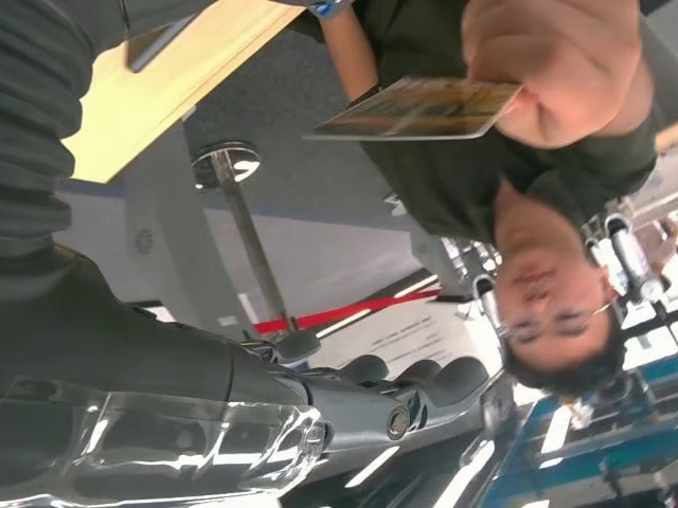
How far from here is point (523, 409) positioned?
2.714 m

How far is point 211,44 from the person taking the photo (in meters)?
0.508

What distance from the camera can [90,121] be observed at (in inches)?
21.12

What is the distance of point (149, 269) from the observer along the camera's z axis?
117.9 cm

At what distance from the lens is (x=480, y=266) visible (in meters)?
1.411

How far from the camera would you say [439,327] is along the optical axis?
321.8cm
